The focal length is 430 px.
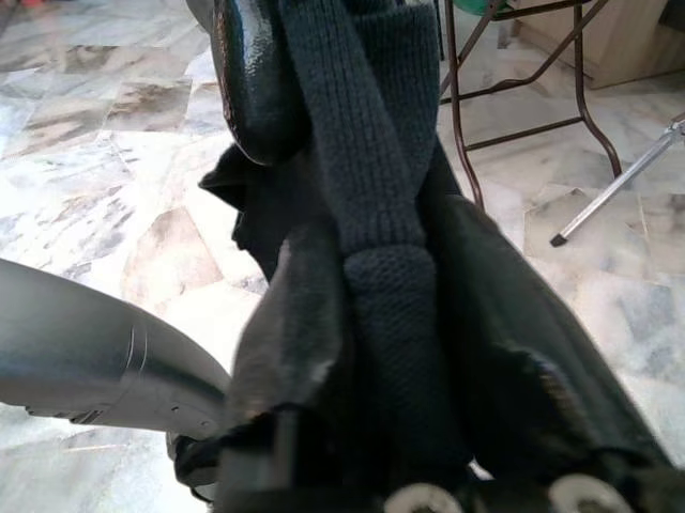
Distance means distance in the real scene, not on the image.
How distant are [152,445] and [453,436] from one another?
895mm

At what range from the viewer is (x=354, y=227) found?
0.067m

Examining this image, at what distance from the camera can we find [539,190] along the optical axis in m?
1.196

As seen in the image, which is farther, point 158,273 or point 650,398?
point 158,273

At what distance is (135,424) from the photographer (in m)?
0.337

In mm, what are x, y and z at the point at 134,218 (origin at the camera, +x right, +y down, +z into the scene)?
(-592, -89, 1209)

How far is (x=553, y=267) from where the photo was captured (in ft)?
3.338

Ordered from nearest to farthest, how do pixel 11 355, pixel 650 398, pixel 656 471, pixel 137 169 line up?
pixel 656 471 < pixel 11 355 < pixel 650 398 < pixel 137 169

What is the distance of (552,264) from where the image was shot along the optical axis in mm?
1025

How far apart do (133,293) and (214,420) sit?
0.748 metres

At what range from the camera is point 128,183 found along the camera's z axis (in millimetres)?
1316

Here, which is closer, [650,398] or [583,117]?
[650,398]

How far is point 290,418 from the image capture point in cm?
7.2

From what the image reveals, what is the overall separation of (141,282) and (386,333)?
111.3cm

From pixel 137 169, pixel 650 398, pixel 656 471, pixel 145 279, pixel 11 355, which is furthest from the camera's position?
pixel 137 169

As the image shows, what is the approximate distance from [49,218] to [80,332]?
3.827ft

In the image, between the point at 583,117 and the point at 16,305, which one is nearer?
the point at 16,305

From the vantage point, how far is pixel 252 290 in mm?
1031

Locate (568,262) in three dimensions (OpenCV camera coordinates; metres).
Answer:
(0.534, 0.029, 1.027)

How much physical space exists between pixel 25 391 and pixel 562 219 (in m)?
1.160

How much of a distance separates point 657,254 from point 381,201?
121.3cm

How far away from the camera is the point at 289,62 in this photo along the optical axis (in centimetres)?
8.2

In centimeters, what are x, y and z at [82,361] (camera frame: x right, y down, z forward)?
(-16.8, 7.2, 27.5)
